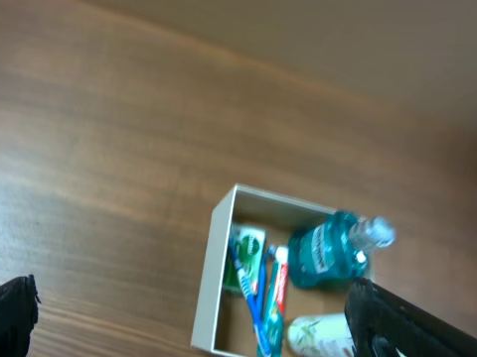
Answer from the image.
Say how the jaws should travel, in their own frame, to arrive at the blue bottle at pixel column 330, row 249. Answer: Right 163 mm; down 172 mm; forward 238 mm.
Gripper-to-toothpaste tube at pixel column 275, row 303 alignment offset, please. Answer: Right 110 mm; down 269 mm.
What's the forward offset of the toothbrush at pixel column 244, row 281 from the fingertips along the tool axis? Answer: About 253 mm.
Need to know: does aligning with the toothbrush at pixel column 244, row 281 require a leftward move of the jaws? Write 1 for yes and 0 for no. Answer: 0
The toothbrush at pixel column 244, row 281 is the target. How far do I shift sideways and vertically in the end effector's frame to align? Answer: Right 68 mm; down 236 mm.
